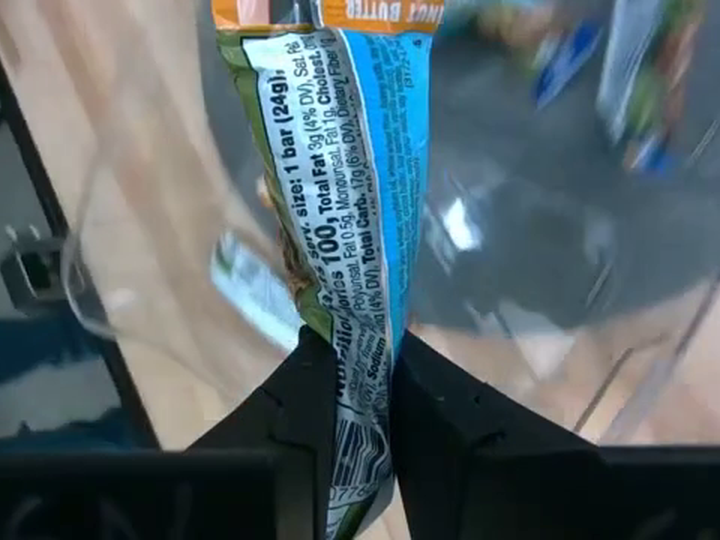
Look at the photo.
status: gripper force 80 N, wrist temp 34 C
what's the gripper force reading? Gripper force is 80 N.
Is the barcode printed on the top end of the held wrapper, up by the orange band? No, the barcode is at the lower end of the wrapper, near the gripper fingers.
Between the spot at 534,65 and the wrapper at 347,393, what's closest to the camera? wrapper at 347,393
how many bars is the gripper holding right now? It's holding one bar.
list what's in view wrapped snack bars, black gripper fingers, clear plastic container, wood-look surface
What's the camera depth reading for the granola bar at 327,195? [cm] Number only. 8.1
